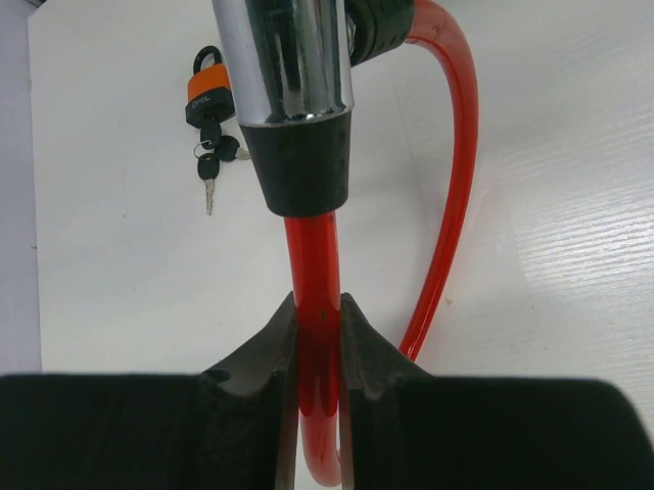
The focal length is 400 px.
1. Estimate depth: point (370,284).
Approx. 10.7 inches
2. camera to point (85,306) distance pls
Approx. 16.6 inches
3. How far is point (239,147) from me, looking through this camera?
Approx. 13.3 inches
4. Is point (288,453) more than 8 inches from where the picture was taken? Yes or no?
No
